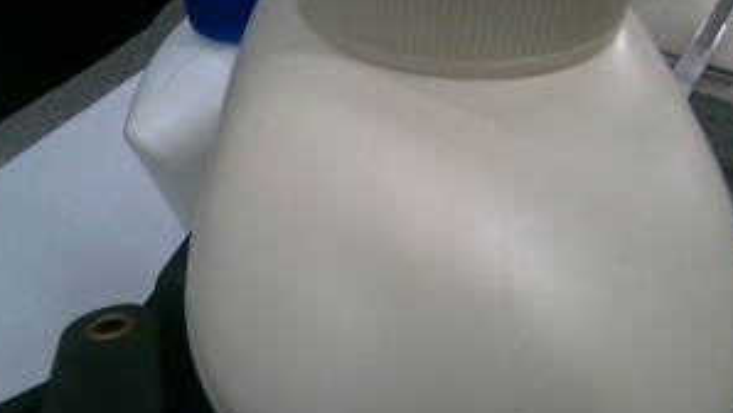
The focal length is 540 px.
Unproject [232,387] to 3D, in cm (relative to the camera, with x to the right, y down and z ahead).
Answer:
(-1.6, 2.2, 6.5)

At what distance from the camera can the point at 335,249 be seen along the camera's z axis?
0.201ft

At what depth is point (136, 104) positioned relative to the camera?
0.508 ft

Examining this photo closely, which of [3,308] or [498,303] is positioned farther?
[3,308]

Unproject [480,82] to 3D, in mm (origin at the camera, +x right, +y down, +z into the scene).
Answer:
(14, -16, 66)

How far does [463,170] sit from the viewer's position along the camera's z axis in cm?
6.2

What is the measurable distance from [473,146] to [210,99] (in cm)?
10.8

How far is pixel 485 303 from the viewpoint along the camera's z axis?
2.27 inches

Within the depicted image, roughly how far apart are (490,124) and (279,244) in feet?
0.096

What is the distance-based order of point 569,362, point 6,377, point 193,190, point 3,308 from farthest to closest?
point 3,308
point 6,377
point 193,190
point 569,362

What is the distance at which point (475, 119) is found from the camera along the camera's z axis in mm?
65

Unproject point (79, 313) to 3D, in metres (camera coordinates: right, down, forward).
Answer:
(-0.180, 0.067, 0.336)

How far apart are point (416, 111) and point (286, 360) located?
33mm

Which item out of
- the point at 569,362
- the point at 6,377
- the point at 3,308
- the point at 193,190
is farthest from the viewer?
the point at 3,308

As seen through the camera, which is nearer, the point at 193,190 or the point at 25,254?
the point at 193,190

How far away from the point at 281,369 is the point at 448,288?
0.83 inches

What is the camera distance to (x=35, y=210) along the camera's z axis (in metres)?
0.387

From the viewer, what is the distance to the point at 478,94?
66mm

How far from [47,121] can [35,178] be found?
1.045 m

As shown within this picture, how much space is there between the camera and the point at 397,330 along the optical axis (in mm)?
58

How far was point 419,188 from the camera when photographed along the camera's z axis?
6.1cm

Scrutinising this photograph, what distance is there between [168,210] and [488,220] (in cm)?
36.0

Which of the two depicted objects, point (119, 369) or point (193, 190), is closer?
point (119, 369)
